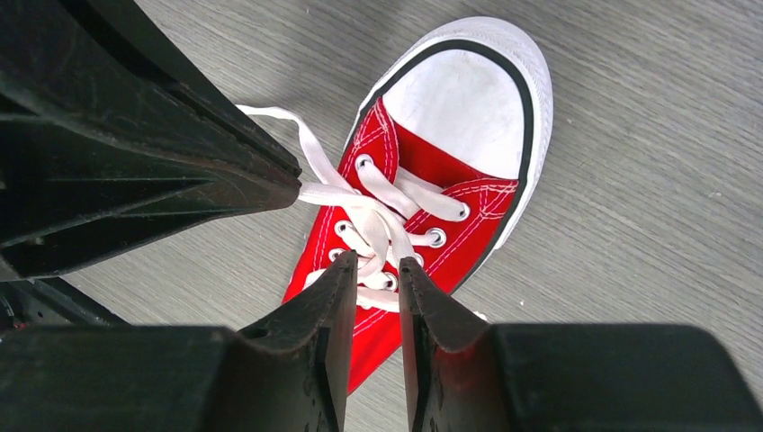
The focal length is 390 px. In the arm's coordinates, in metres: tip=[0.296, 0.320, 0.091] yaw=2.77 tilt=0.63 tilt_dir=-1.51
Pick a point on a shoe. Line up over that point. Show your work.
Shoe: at (425, 193)
Going straight down, the gripper lands at: (391, 241)
Offset right in the image ≈ 0.012 m
Offset up in the image ≈ 0.020 m
Image right, in the arm's axes = (cos(yaw), sin(yaw)) = (cos(2.77), sin(2.77)) = (-0.932, 0.363)
Image up, in the arm's axes = (-sin(yaw), cos(yaw)) = (-0.363, -0.932)
Move = offset right · image right + offset up · image up = 0.012 · (-0.932, 0.363) + 0.020 · (-0.363, -0.932) = (-0.018, -0.014) m
New position = tip + move = (0.296, 0.320) + (-0.018, -0.014) = (0.278, 0.306) m
Length of the move = √((-0.018)² + (-0.014)²) = 0.023 m
Lined up before moving (within 0.02 m)? 0.023 ≥ 0.02, so no
